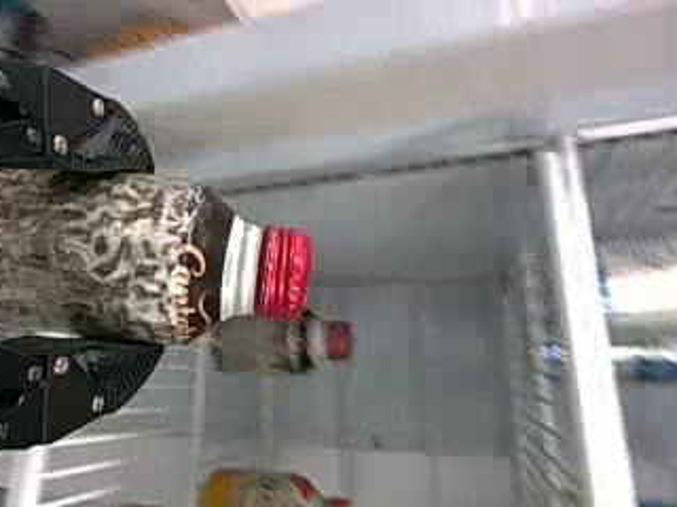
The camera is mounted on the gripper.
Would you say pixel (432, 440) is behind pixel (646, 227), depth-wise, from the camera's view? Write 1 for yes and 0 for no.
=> 1
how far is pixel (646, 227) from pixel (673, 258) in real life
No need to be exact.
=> 7 inches
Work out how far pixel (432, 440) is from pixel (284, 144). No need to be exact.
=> 16 inches
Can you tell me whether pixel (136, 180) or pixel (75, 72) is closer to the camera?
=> pixel (136, 180)
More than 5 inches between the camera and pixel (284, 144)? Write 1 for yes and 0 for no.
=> 1
